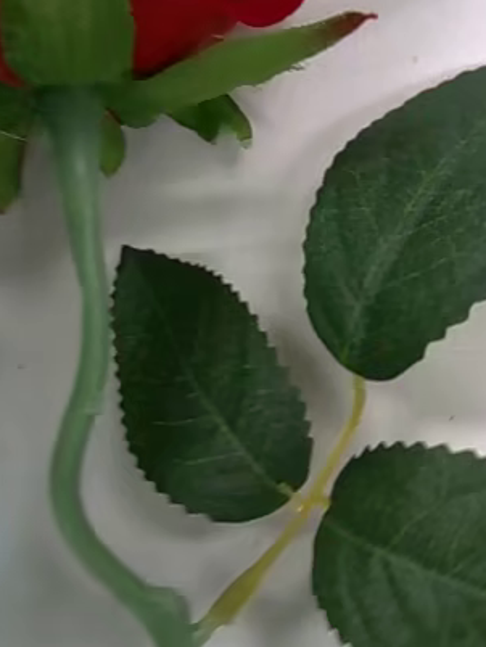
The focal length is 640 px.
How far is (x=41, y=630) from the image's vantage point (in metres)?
0.125

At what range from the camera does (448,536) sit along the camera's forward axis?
0.251ft

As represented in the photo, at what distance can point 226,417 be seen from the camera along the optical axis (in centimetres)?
10.0

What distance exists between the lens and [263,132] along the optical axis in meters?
0.119

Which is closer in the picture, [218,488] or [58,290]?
[218,488]

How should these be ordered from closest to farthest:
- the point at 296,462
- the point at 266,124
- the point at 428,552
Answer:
1. the point at 428,552
2. the point at 296,462
3. the point at 266,124

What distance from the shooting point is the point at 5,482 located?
0.129m

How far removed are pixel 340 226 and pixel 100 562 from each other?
0.260ft

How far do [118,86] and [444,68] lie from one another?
56 millimetres

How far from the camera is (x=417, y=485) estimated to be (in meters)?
0.081

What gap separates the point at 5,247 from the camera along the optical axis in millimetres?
131

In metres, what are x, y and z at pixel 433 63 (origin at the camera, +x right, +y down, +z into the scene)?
(0.033, -0.044, 0.112)

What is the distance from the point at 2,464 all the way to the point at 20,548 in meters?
0.018

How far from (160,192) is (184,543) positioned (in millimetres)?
67

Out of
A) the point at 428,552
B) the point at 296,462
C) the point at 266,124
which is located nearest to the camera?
the point at 428,552

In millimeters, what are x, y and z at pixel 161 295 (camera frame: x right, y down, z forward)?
(-14, -4, 108)

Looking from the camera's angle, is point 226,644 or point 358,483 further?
point 226,644

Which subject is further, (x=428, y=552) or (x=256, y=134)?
(x=256, y=134)

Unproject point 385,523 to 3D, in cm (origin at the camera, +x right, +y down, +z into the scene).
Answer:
(1.9, 2.7, 8.2)

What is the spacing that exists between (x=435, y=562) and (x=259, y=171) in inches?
2.93

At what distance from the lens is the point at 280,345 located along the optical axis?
115 mm

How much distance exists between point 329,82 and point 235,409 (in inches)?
2.39

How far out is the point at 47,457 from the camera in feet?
0.415
